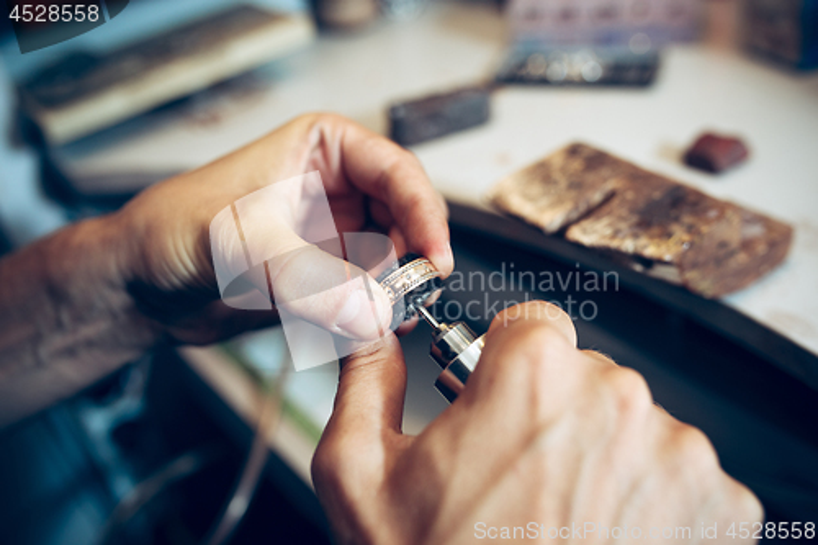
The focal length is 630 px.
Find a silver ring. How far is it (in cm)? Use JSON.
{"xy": [408, 279], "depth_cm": 23.9}
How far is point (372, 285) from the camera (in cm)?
23.4
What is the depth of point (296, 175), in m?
0.316
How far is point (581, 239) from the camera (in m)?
0.299
